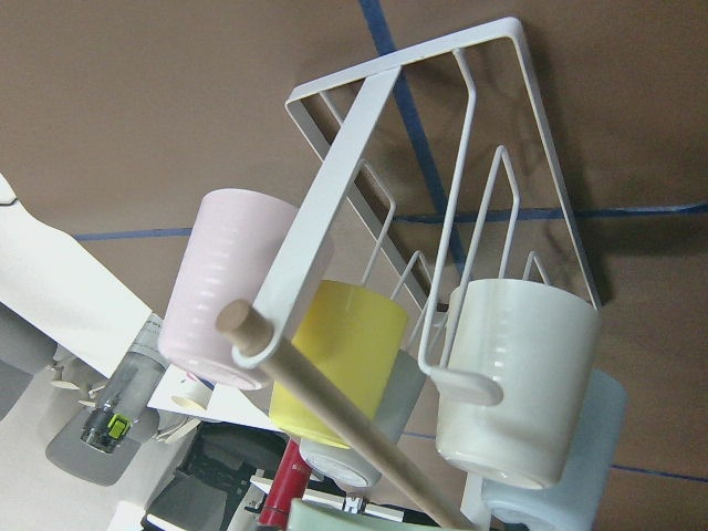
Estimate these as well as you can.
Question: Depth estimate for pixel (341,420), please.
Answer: It's 20.3 centimetres away.

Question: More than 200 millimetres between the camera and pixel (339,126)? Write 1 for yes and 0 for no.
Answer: 1

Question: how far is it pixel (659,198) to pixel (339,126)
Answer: Looks like 18.5 centimetres.

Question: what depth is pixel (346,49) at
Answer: It's 26.8 centimetres away.

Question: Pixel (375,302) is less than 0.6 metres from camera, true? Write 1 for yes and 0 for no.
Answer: 1

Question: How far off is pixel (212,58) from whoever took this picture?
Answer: I'd say 29.8 centimetres.

